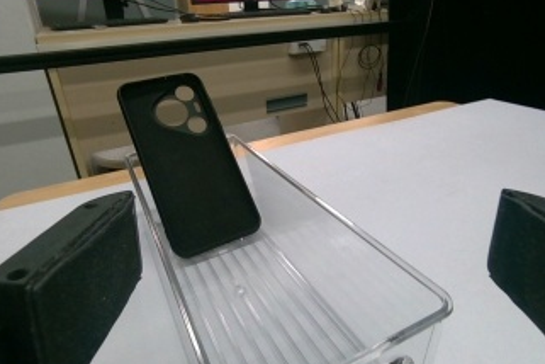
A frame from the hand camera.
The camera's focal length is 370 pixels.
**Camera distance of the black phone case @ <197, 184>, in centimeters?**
Estimated at 31.8 cm.

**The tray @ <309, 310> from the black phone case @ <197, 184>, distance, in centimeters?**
Just about 14.2 cm.

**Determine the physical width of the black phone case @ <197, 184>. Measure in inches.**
My estimate is 3.0 in.

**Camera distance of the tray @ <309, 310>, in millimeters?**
Estimated at 244 mm.

